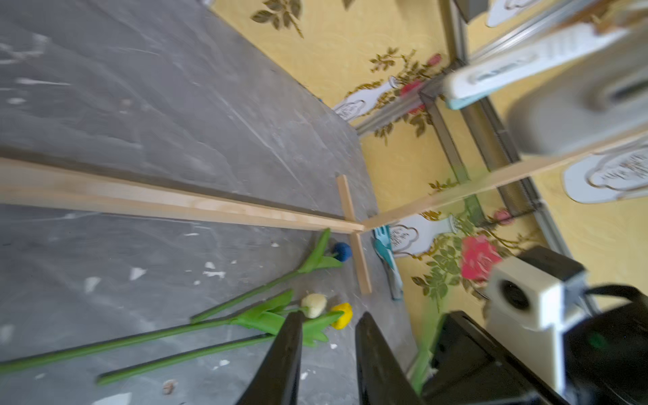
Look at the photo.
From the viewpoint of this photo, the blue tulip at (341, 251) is 45.4 centimetres away.
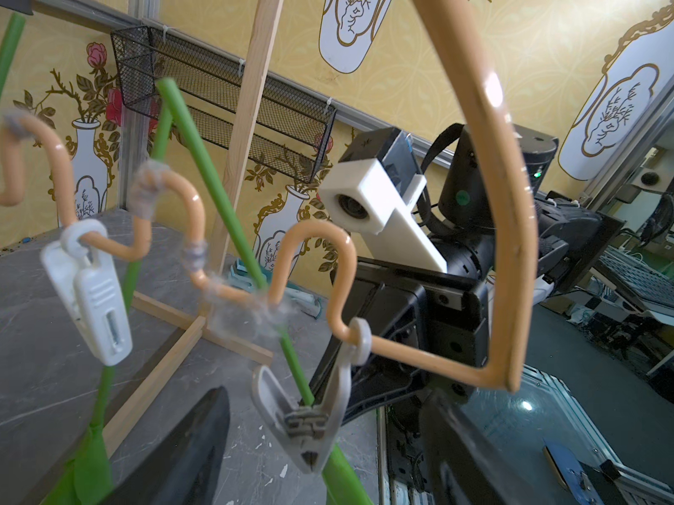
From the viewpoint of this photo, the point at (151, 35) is 56.8 centimetres away.
